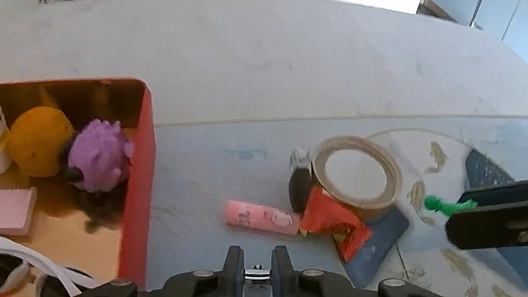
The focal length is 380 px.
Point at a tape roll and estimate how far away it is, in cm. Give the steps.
Pixel: (353, 181)
Edges: (318, 146), (396, 198)
Size in the image = sqrt((396 - 318)**2 + (198 - 146)**2) = 94 px
Real size ~ 7.4 cm
Depth = focal length * real size / size in the image = 380 * 7.4 / 94 = 29.9 cm
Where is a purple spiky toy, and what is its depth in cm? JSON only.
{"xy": [100, 154], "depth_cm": 23.2}
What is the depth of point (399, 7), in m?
1.317
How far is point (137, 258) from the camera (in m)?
0.207
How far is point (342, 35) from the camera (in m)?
0.493
